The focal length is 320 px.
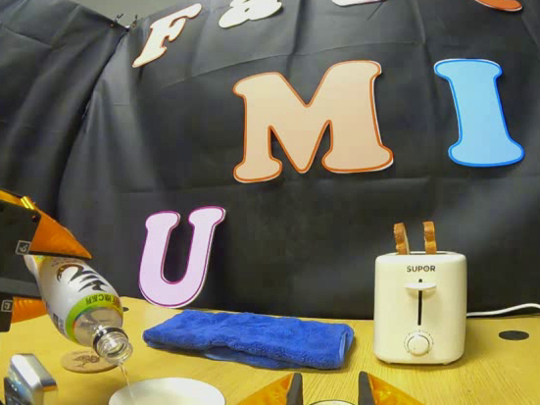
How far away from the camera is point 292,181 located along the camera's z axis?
29.51 inches

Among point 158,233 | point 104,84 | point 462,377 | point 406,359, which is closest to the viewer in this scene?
point 462,377

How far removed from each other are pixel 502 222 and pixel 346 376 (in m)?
0.46

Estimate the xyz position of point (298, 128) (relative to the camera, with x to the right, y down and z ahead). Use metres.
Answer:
(0.064, -0.207, 0.750)

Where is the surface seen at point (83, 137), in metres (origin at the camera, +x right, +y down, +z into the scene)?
(-0.827, -0.340, 1.172)

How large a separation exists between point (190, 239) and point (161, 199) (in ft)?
0.59

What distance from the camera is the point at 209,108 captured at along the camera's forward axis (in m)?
0.89

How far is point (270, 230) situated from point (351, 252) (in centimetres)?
20.9

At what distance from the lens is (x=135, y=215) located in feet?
3.19

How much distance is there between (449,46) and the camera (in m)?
0.59

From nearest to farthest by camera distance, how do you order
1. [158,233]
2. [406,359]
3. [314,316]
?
[406,359], [314,316], [158,233]

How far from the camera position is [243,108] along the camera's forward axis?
835 mm

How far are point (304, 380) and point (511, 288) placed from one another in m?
0.48

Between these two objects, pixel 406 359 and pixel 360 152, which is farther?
pixel 360 152

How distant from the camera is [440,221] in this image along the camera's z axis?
570 mm

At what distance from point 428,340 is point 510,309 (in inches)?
12.92

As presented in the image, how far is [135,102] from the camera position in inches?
41.56

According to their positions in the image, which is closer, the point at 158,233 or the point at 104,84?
the point at 158,233

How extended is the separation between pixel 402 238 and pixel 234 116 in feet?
1.99

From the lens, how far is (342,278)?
67.4cm

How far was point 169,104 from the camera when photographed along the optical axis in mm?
976

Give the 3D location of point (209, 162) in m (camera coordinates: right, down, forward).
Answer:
(-0.175, -0.131, 0.872)

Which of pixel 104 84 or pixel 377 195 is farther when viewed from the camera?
pixel 104 84
